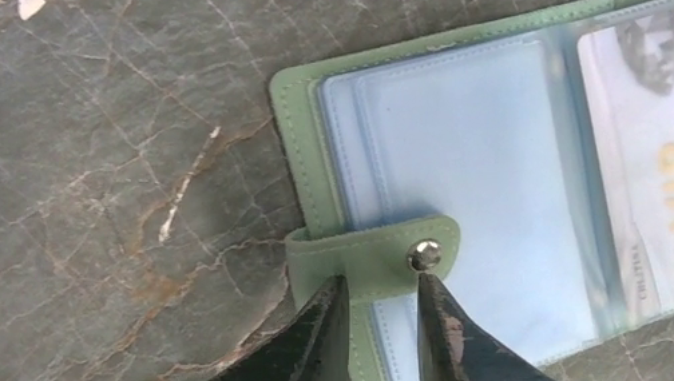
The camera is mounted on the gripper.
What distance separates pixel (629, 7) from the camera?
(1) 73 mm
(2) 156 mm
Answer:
2
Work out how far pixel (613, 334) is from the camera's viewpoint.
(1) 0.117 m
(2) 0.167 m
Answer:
2
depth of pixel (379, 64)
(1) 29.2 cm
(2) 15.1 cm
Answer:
2
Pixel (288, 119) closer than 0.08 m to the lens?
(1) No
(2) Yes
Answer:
1
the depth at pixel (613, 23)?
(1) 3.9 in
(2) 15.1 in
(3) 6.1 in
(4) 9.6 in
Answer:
3
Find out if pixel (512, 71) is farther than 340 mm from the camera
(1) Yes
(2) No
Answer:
2
